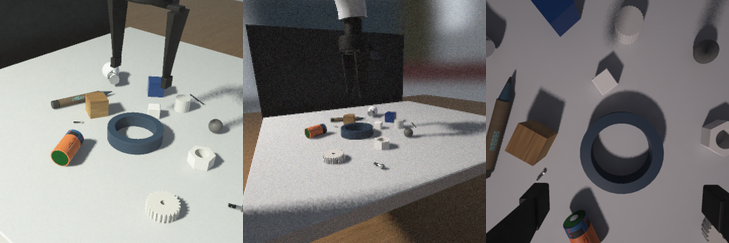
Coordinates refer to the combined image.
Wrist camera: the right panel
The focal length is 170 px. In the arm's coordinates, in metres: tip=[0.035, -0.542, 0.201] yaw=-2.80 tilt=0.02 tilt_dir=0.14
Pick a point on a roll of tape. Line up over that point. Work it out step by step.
Roll of tape: pixel (630, 179)
Going straight down, the gripper lands at: (618, 147)
Offset right in the picture ~ 0.015 m
Offset up in the picture ~ -0.039 m
Picture right, in the arm's axes = (cos(yaw), sin(yaw)) = (cos(-2.80), sin(-2.80)) = (-0.942, -0.335)
Picture up, in the arm's axes = (-sin(yaw), cos(yaw)) = (0.335, -0.942)
Move = offset right * picture right + offset up * picture up = 0.015 * (-0.942, -0.335) + (-0.039) * (0.335, -0.942) = (-0.027, 0.032) m
Target = tip + move = (0.035, -0.542) + (-0.027, 0.032) = (0.008, -0.510) m
Length of the move = sqrt((-0.027)**2 + 0.032**2) = 0.042 m
Lined up before moving (within 0.02 m)? 0.042 >= 0.02, so no
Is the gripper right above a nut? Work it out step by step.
Nut: pixel (711, 135)
Going straight down, the gripper lands at: (618, 147)
Offset right in the picture ~ 0.111 m
Offset up in the picture ~ 0.021 m
Picture right, in the arm's axes = (cos(yaw), sin(yaw)) = (cos(-2.80), sin(-2.80)) = (-0.942, -0.335)
Picture up, in the arm's axes = (-sin(yaw), cos(yaw)) = (0.335, -0.942)
Move = offset right * picture right + offset up * picture up = 0.111 * (-0.942, -0.335) + 0.021 * (0.335, -0.942) = (-0.098, -0.057) m
Target = tip + move = (0.035, -0.542) + (-0.098, -0.057) = (-0.063, -0.599) m
Length of the move = sqrt((-0.098)**2 + (-0.057)**2) = 0.113 m
Lined up (within 0.02 m)? 0.113 >= 0.02, so no
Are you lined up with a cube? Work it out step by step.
Cube: pixel (605, 82)
Going straight down, the gripper lands at: (618, 147)
Offset right in the picture ~ -0.017 m
Offset up in the picture ~ 0.084 m
Picture right, in the arm's axes = (cos(yaw), sin(yaw)) = (cos(-2.80), sin(-2.80)) = (-0.942, -0.335)
Picture up, in the arm's axes = (-sin(yaw), cos(yaw)) = (0.335, -0.942)
Move = offset right * picture right + offset up * picture up = -0.017 * (-0.942, -0.335) + 0.084 * (0.335, -0.942) = (0.044, -0.073) m
Target = tip + move = (0.035, -0.542) + (0.044, -0.073) = (0.079, -0.615) m
Length of the move = sqrt(0.044**2 + (-0.073)**2) = 0.085 m
Lined up (within 0.02 m)? 0.085 >= 0.02, so no
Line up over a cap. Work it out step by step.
Cap: pixel (628, 24)
Going straight down, the gripper lands at: (618, 147)
Offset right in the picture ~ 0.009 m
Offset up in the picture ~ 0.145 m
Picture right, in the arm's axes = (cos(yaw), sin(yaw)) = (cos(-2.80), sin(-2.80)) = (-0.942, -0.335)
Picture up, in the arm's axes = (-sin(yaw), cos(yaw)) = (0.335, -0.942)
Move = offset right * picture right + offset up * picture up = 0.009 * (-0.942, -0.335) + 0.145 * (0.335, -0.942) = (0.040, -0.140) m
Target = tip + move = (0.035, -0.542) + (0.040, -0.140) = (0.075, -0.682) m
Length of the move = sqrt(0.040**2 + (-0.140)**2) = 0.146 m
Lined up before moving (within 0.02 m)? 0.146 >= 0.02, so no
